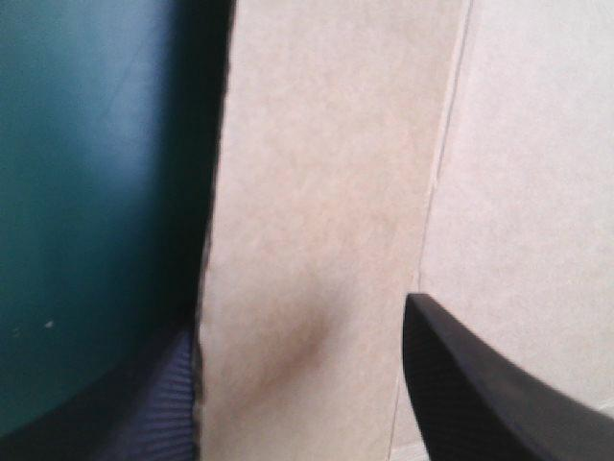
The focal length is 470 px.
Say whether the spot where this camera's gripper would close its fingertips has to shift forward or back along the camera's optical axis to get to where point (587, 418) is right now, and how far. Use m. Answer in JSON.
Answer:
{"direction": "back", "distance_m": 0.053}

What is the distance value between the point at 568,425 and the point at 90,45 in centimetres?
11.8

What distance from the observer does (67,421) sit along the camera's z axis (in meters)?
0.068

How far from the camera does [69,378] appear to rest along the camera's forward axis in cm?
12.8

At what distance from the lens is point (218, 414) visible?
0.368ft

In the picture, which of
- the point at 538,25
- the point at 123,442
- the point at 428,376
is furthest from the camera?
the point at 538,25

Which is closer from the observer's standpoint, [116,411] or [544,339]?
[116,411]

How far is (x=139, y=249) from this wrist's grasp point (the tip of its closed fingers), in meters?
0.050

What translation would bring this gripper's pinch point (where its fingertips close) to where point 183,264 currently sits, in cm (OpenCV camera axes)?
(-3.5, -1.5, 1.4)

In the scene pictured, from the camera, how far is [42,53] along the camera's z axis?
107 mm

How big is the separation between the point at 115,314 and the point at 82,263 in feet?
0.056

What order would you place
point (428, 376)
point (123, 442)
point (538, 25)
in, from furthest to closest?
point (538, 25), point (428, 376), point (123, 442)

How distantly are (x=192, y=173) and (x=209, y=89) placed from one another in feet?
0.074

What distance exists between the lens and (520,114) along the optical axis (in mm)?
176

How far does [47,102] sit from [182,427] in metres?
0.078

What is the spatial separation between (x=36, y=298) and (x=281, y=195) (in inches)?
2.64

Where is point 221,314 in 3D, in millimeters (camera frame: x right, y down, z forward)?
(-18, 24, 107)

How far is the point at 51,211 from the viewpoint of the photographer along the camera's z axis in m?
0.116

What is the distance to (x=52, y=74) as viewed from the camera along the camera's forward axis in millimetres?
109

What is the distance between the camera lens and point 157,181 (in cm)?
12.5

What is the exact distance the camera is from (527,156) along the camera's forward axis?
0.597 feet

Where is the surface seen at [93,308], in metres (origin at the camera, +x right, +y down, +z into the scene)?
(-0.055, 0.027, 0.126)

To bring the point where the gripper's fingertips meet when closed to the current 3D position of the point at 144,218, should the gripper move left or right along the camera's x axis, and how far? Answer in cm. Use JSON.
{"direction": "left", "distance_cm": 4.4}

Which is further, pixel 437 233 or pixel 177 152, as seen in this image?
pixel 437 233

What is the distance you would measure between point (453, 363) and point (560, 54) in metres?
0.141

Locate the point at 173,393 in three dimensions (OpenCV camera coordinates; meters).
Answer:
(-0.024, 0.034, 0.088)

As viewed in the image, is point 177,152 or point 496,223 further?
point 496,223
